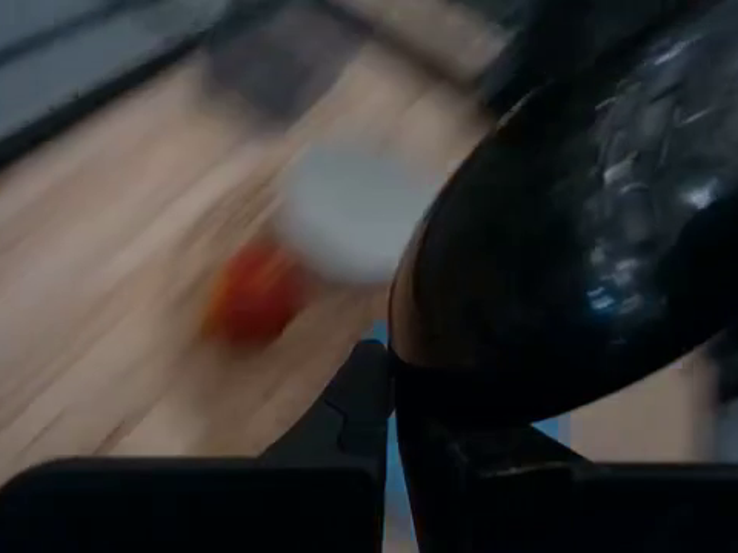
Q: quick check: the point at (335,80) or the point at (206,284) closer to cam?
A: point at (206,284)
Q: Taking 36 cm as the threshold, is the point at (200,48) beyond it from the camera?
A: Yes
Q: What's the depth to the point at (117,278) in centimeters? Leave out the unit.
A: 42.8
